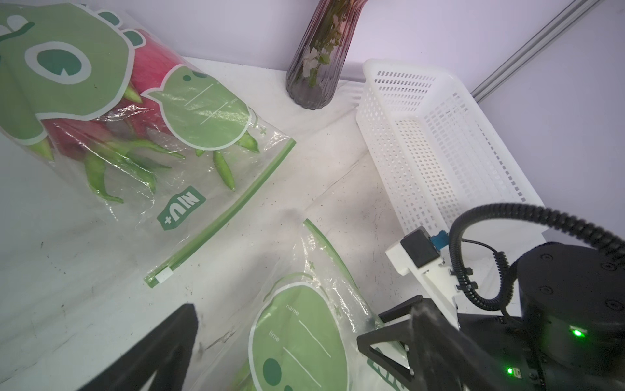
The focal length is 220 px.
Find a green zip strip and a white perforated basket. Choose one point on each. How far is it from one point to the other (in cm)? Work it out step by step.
Green zip strip: at (174, 261), depth: about 23.1 cm
White perforated basket: at (448, 167), depth: about 50.3 cm
Gap in the image plane: about 47.8 cm
Depth gap = 50.3 - 23.1 = 27.2 cm
Distance = sqrt(gap in the image plane^2 + depth gap^2) = sqrt(47.8^2 + 27.2^2) = 55.0 cm
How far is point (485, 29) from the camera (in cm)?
51.3
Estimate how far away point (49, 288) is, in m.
0.224
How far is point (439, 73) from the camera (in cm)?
47.5
